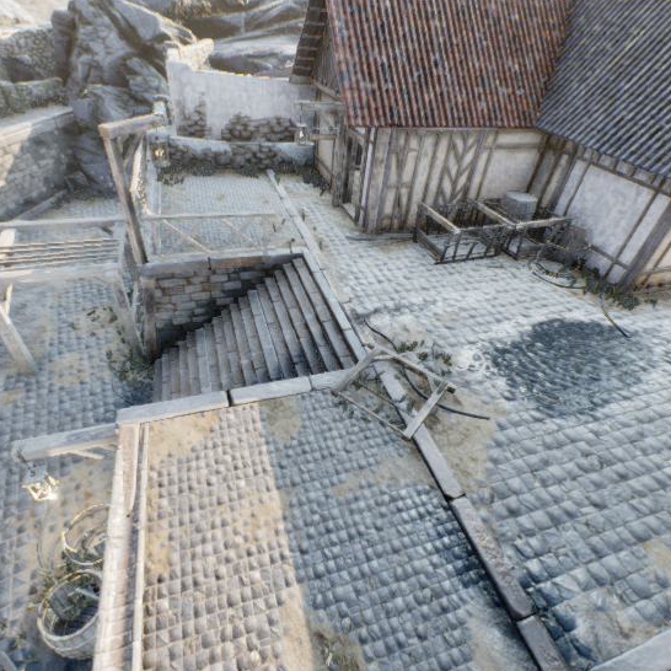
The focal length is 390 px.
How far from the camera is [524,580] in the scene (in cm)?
477

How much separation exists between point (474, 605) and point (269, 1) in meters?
32.8

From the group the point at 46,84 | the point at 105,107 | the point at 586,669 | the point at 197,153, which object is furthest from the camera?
the point at 46,84

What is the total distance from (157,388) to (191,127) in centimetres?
974

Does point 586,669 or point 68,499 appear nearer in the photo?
point 586,669

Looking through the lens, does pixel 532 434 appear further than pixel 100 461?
No

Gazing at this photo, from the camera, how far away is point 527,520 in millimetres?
5345

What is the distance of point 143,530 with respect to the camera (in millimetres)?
4733

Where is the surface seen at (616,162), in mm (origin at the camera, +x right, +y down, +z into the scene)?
(6807, -4196, 9608)

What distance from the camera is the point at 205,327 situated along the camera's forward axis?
10840 millimetres

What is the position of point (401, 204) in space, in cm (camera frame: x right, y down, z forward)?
(184, -369, 1104)

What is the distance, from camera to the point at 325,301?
897 cm

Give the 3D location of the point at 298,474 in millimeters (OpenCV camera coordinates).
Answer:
(-533, 1971, 5583)

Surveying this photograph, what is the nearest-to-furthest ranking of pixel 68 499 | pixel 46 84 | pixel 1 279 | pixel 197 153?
pixel 68 499, pixel 1 279, pixel 197 153, pixel 46 84

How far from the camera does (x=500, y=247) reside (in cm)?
1082

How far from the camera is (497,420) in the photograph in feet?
21.7

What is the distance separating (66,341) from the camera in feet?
38.6

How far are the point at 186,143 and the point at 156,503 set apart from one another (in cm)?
1312

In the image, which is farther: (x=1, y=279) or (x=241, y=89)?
(x=241, y=89)

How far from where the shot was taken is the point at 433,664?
411 cm

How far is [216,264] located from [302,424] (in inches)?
212

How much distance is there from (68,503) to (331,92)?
40.9 feet

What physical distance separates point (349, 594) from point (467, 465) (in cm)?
250
